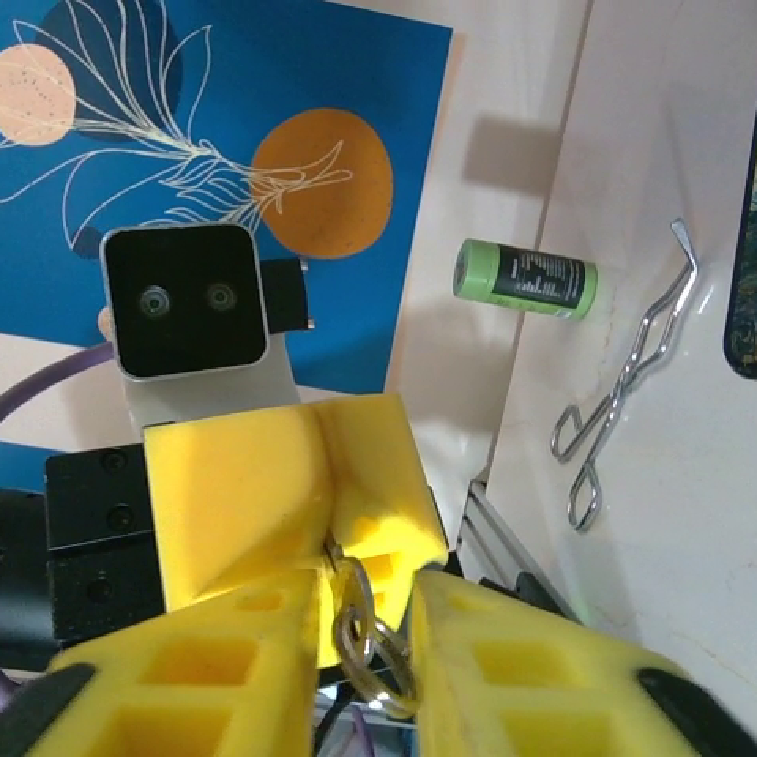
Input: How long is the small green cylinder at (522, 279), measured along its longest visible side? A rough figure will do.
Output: approximately 11 centimeters
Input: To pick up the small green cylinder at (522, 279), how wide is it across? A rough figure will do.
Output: approximately 5 centimeters
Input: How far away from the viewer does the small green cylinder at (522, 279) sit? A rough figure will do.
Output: approximately 50 centimeters
